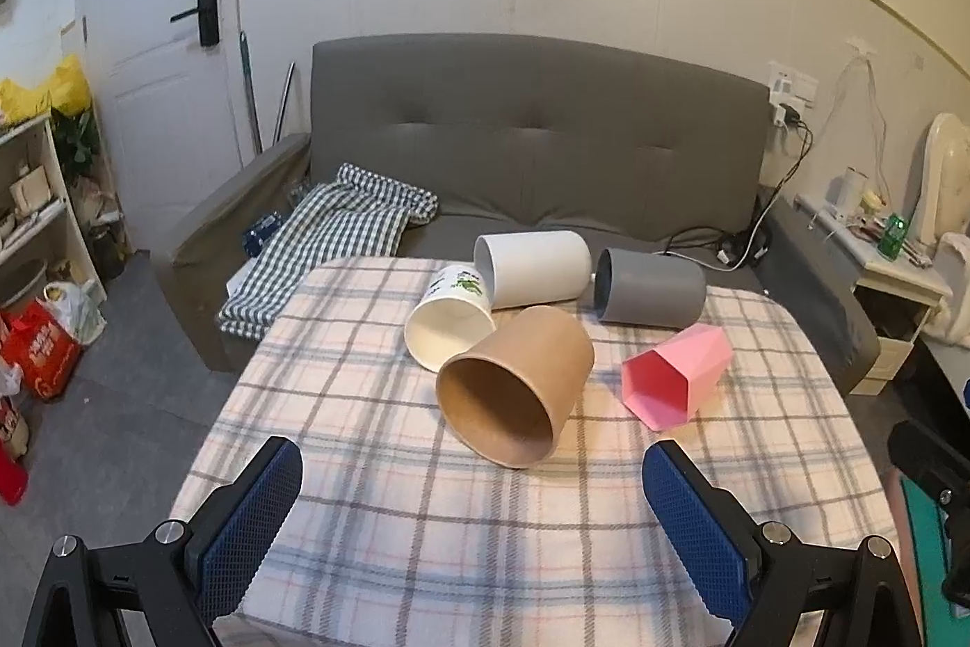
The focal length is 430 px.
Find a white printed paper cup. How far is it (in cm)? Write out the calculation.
Location: (450, 319)
Edge pixels: (405, 343), (484, 288)
Span in the image = √((484 − 405)² + (343 − 288)²) = 96 px
Physical span ≈ 7.6 cm
Depth = focal length × physical span ÷ span in the image = 430 × 7.6 ÷ 96 = 34.0 cm
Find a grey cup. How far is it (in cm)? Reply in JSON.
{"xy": [651, 288], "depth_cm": 36.3}
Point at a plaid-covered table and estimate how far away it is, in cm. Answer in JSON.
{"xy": [418, 542], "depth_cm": 23.4}
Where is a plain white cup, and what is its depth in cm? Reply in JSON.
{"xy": [532, 268], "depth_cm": 38.1}
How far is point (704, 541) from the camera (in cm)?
7.1
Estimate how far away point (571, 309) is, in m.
0.42
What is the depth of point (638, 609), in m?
0.20
